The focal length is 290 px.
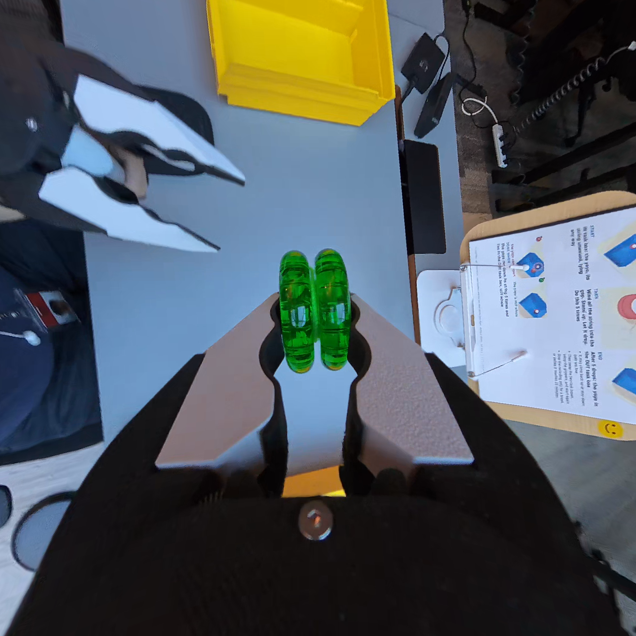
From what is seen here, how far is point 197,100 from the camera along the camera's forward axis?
48.6 centimetres

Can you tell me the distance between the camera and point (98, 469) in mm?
62

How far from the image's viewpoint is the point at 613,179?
150.2 centimetres

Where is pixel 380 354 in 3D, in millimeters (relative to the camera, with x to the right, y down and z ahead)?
(20, 12, 93)

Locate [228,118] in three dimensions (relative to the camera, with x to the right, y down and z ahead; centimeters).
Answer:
(-15.5, -34.4, 50.4)

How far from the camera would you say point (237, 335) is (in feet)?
0.336

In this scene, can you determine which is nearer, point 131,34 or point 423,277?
point 131,34

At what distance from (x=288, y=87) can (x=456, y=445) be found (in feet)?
1.880

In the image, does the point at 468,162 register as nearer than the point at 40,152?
No

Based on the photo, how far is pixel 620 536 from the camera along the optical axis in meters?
2.322

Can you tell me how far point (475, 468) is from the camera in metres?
0.061

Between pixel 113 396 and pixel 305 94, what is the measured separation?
569mm

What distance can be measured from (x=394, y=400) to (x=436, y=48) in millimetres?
879

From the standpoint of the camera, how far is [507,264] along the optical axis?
0.478m

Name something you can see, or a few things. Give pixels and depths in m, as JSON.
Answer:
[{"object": "instruction sheet", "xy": [573, 316], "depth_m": 0.420}, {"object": "dark blue shirt", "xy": [19, 365], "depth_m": 0.402}, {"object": "empty yellow bin", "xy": [300, 39], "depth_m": 0.554}, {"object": "green yoyo", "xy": [314, 310], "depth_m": 0.117}, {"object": "grey bench", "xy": [311, 196], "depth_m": 0.559}]

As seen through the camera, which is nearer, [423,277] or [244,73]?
[244,73]

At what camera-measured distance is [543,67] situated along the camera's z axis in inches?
72.48

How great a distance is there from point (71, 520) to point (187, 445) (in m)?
0.022
